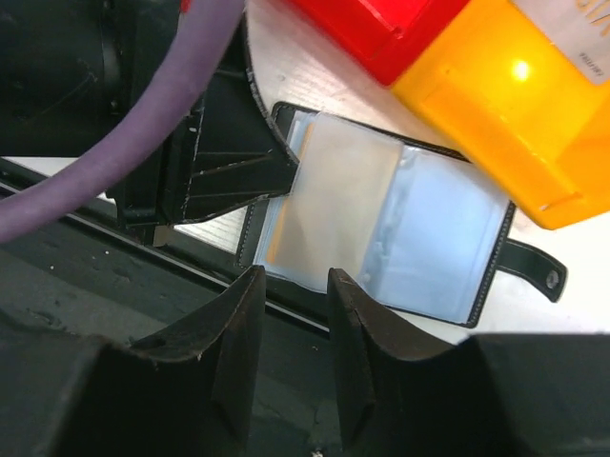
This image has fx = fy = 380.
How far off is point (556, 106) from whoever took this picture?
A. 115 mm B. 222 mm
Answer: B. 222 mm
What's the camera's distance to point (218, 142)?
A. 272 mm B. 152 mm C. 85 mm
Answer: B. 152 mm
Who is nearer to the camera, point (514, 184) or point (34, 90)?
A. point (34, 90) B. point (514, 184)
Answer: A. point (34, 90)
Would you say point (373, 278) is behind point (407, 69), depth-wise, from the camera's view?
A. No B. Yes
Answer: B. Yes
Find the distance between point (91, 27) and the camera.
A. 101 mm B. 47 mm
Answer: A. 101 mm
